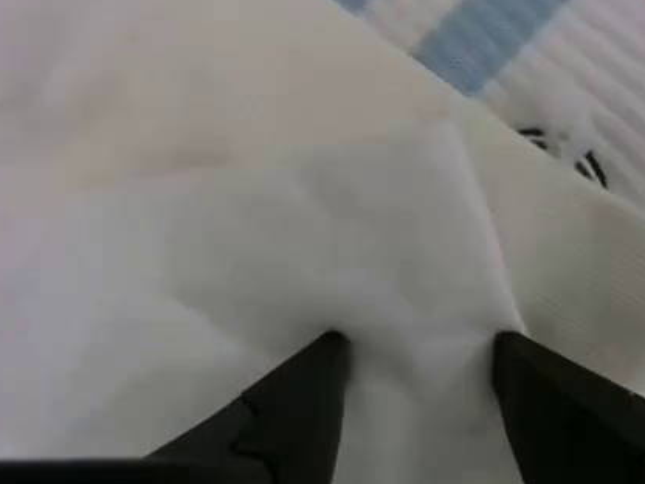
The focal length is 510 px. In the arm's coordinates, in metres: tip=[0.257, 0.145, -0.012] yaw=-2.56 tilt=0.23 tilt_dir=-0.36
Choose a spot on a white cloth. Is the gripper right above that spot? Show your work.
White cloth: at (357, 213)
Going straight down, the gripper lands at: (433, 362)
Gap right in the picture: about -0.015 m
Gap up in the picture: about 0.032 m
Picture right, in the arm's axes = (cos(yaw), sin(yaw)) = (cos(-2.56), sin(-2.56)) = (-0.836, -0.549)
Picture up, in the arm's axes = (-sin(yaw), cos(yaw)) = (0.549, -0.836)
Move = gap right * picture right + gap up * picture up = -0.015 * (-0.836, -0.549) + 0.032 * (0.549, -0.836) = (0.030, -0.019) m
Goal = tip + move = (0.257, 0.145) + (0.030, -0.019) = (0.287, 0.126) m
Length of the move = sqrt(0.030^2 + (-0.019)^2) = 0.036 m
Lined up (within 0.02 m)? 0.036 >= 0.02, so no
